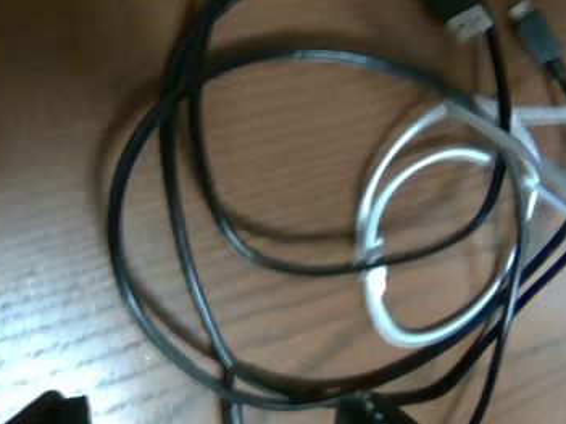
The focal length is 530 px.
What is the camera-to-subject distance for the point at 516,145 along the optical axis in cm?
25.3

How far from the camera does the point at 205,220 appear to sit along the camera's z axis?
179mm

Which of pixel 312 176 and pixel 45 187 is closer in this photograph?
pixel 45 187

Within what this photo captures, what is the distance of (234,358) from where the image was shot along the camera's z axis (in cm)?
19.6

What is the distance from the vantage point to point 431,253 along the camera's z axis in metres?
0.240

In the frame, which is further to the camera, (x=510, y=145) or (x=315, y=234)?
(x=510, y=145)

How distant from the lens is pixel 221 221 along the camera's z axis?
0.180 meters

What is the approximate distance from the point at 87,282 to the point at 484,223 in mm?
182

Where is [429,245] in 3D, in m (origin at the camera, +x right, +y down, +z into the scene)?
(0.063, 0.015, 0.239)

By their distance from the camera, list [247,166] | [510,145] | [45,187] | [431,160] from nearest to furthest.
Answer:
1. [45,187]
2. [247,166]
3. [431,160]
4. [510,145]

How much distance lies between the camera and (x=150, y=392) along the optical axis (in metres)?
0.180

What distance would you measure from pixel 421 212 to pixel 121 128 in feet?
0.438

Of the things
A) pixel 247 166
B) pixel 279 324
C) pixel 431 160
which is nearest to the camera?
pixel 247 166

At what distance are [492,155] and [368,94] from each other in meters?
0.077

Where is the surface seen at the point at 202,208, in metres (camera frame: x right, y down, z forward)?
(-0.028, -0.001, 0.178)

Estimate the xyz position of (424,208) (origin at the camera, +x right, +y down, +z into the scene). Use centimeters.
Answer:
(5.9, -0.1, 23.3)

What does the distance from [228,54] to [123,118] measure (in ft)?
0.134

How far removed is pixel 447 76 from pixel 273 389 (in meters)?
0.145

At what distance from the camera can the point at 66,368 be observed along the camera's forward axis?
0.162 metres

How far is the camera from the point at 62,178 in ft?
0.496

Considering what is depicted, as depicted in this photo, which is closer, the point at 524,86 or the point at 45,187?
the point at 45,187

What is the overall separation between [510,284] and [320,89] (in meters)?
0.145

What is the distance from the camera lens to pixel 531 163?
26.3cm
